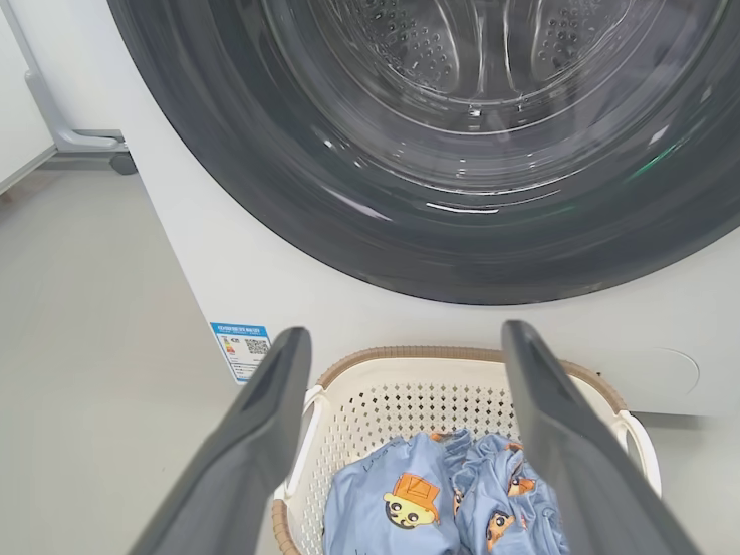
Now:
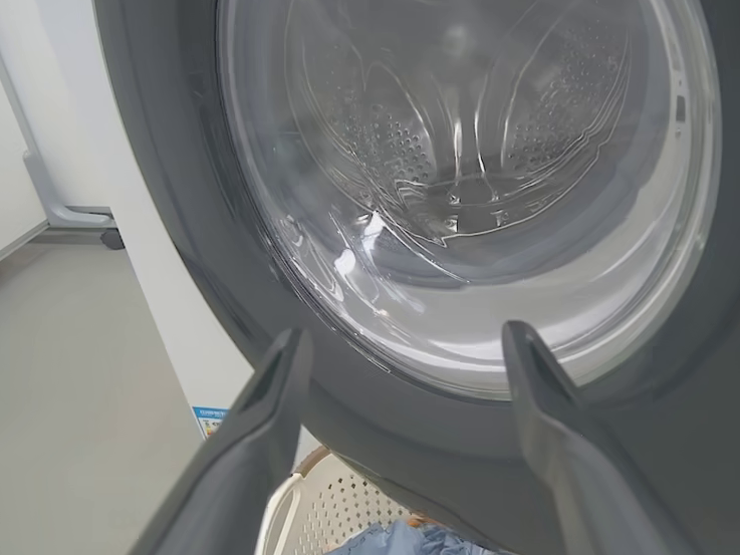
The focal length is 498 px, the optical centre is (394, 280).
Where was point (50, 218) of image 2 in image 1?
[58, 142]
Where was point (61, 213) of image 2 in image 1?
[69, 137]
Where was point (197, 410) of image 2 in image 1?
[216, 327]
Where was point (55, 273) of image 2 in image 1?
[67, 200]
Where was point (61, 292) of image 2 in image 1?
[74, 218]
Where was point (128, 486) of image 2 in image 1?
[151, 403]
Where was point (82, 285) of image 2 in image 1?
[95, 211]
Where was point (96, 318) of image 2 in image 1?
[111, 243]
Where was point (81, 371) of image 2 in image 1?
[99, 295]
